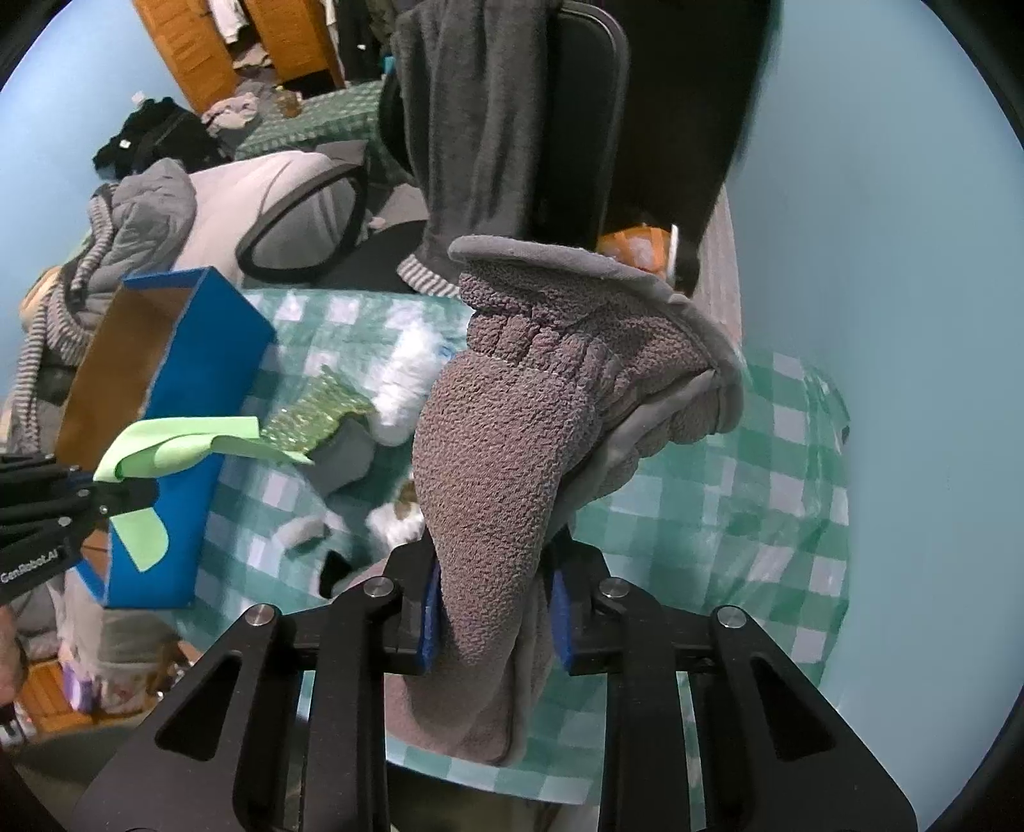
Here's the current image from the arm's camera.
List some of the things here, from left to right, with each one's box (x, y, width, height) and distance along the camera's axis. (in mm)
- white pillow: [174, 150, 181, 136], 925 mm
- black chair: [236, 0, 394, 293], 677 mm
- green plush toy: [262, 366, 114, 132], 249 mm
- white plush toy: [365, 472, 60, 84], 242 mm
- white plush toy: [369, 322, 83, 125], 276 mm
- orange plastic package: [597, 225, 74, 55], 761 mm

